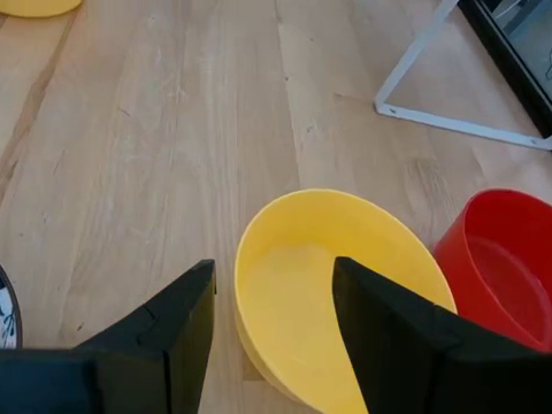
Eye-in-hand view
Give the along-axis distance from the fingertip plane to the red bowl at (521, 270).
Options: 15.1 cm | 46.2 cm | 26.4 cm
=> 15.1 cm
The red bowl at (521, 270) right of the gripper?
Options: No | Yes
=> Yes
